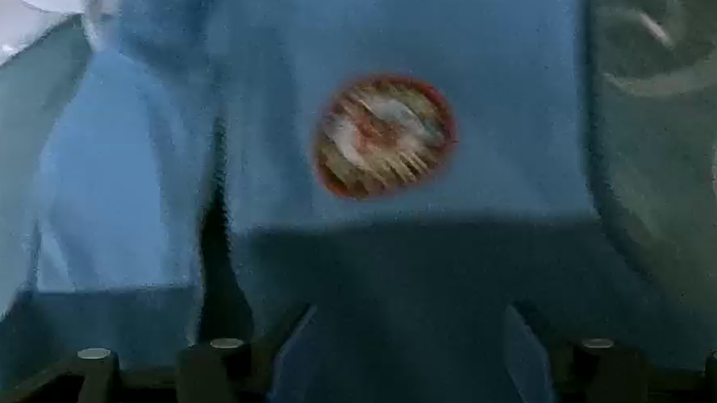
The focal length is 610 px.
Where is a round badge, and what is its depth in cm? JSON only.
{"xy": [385, 135], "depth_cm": 23.8}
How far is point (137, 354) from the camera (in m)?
0.255
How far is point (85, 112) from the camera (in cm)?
30.3
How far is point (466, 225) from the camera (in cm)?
21.3
